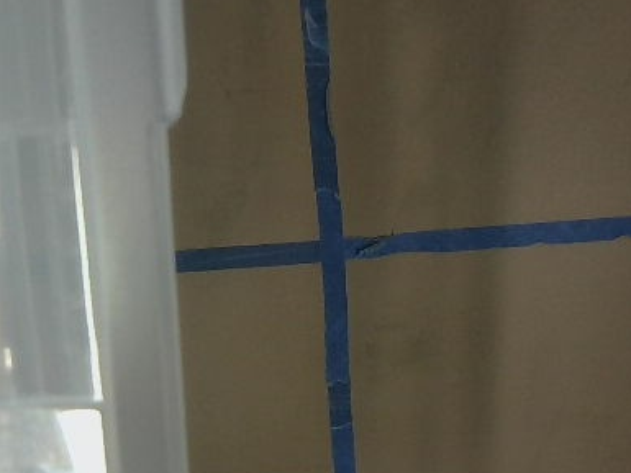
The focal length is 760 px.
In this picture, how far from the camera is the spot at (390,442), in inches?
Approx. 13.6 in

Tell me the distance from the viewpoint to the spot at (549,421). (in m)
Approx. 0.346 m

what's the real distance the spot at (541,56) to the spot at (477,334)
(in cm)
Approx. 12.0 cm

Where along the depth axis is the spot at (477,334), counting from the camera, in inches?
Approx. 13.1 in

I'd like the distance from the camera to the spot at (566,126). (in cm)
Approx. 30.8 cm

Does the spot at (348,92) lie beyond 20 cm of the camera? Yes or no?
Yes

